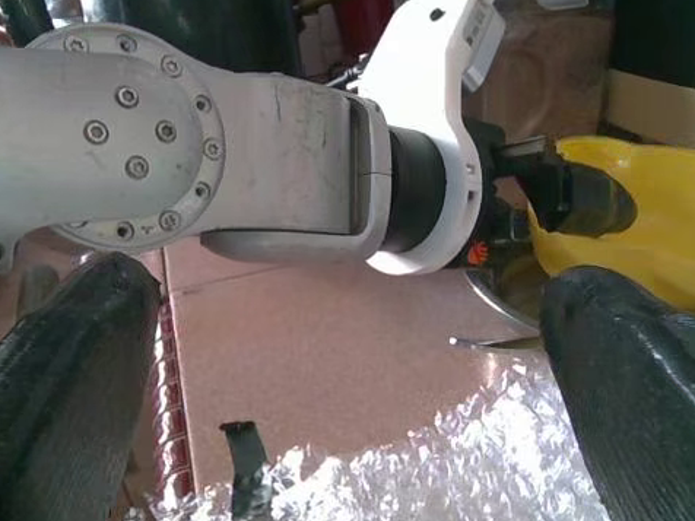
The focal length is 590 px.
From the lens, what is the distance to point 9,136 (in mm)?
130

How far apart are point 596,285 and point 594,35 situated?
43.1cm

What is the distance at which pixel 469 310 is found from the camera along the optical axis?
320 mm

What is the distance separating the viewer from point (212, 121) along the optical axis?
161 mm

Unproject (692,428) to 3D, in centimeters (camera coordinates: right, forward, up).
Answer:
(3.7, 6.3, -1.8)

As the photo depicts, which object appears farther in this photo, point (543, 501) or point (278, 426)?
point (278, 426)

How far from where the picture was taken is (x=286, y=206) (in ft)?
0.596

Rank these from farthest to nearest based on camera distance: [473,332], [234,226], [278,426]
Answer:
[473,332]
[278,426]
[234,226]

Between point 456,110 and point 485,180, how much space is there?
2.8 cm

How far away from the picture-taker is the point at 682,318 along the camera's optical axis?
0.075 m

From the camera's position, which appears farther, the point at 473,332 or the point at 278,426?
the point at 473,332

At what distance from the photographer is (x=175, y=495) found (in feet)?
0.725

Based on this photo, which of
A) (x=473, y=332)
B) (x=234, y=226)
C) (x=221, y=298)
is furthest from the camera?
(x=221, y=298)

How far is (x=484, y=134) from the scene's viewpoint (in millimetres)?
236

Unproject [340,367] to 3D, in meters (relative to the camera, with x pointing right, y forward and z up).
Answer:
(-0.004, 0.287, -0.052)

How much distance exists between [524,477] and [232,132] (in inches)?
5.38

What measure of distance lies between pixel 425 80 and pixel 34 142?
0.476 ft

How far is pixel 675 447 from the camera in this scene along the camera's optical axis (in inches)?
2.59

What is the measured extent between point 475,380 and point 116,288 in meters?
0.211

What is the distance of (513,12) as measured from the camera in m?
0.449

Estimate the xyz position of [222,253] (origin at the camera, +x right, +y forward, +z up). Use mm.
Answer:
(-39, 182, 2)

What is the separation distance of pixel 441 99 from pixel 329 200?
64mm

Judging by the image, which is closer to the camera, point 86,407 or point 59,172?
point 86,407
